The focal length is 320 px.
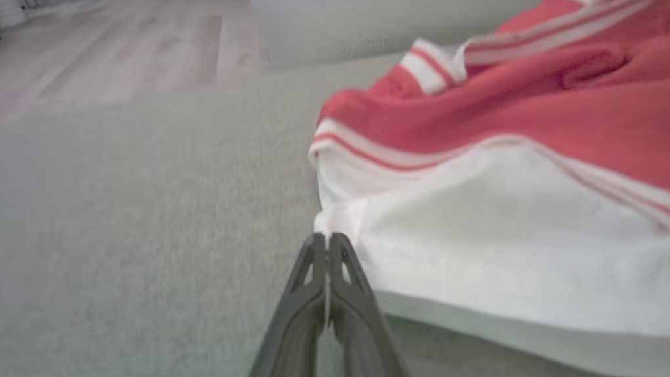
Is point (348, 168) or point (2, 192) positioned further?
point (2, 192)

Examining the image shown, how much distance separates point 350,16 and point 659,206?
0.50 m

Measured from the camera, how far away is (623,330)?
0.09 meters

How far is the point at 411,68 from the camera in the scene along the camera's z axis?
0.16 metres

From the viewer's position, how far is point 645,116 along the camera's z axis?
0.449 feet

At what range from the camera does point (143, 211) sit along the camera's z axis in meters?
0.15

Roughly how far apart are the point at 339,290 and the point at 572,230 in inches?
3.47

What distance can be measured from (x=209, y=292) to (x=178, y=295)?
0.01 metres

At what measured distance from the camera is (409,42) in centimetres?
48.1

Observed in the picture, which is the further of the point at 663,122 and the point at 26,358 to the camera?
the point at 663,122

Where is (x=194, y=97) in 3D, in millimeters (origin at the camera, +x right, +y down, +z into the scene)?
(-113, -73, 262)

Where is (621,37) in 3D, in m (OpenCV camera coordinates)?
(0.162, -0.086, 0.186)

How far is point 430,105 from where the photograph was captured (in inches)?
5.89

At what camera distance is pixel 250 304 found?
0.365 ft

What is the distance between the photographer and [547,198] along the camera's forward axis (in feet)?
0.37

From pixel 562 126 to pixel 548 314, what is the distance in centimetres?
9.1

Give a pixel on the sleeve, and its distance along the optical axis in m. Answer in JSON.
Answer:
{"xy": [496, 242], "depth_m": 0.111}

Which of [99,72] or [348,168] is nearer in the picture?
[348,168]
